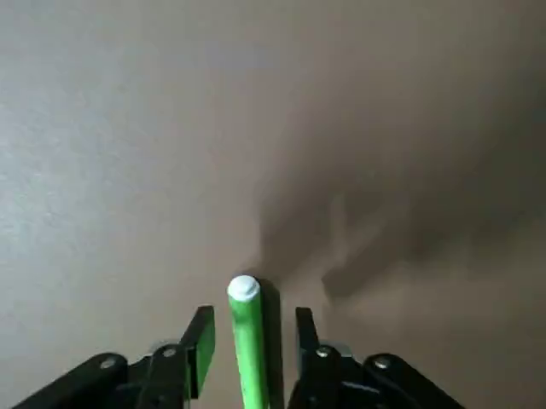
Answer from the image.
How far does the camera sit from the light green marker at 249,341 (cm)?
16.7 centimeters.
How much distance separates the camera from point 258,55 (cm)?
Depth: 12.1 centimeters.
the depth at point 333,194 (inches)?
I'd say 5.7 inches.
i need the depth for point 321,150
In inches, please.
Point 321,150 sits about 5.4 inches away.
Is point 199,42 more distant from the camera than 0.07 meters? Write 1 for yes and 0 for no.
1
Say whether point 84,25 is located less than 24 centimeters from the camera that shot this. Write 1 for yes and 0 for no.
1
